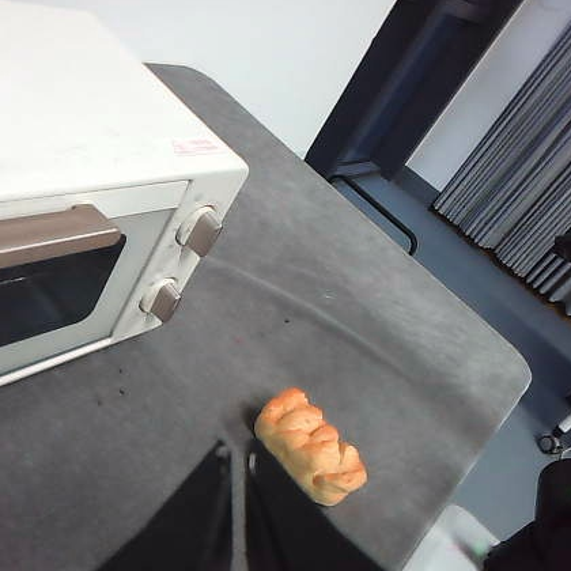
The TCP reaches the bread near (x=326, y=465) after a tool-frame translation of 7.2 centimeters right, 22.9 centimeters down and 33.1 centimeters forward.
